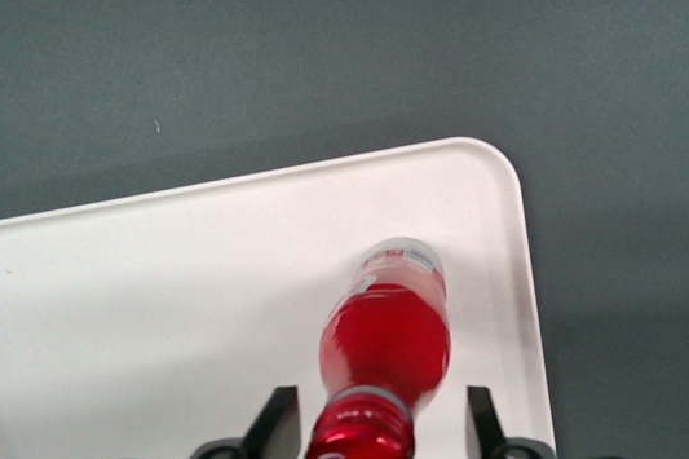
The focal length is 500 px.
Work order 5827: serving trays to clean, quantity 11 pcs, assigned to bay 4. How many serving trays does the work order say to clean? 11 pcs
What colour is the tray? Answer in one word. White
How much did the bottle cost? I can't tell the bottle's price from this photo.
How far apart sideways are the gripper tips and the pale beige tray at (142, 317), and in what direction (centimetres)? left by 15.7 centimetres
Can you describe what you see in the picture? A bottle with a red cap and red contents or colouring is between your gripper's dark fingers, over a white tray on a dark grey surface.
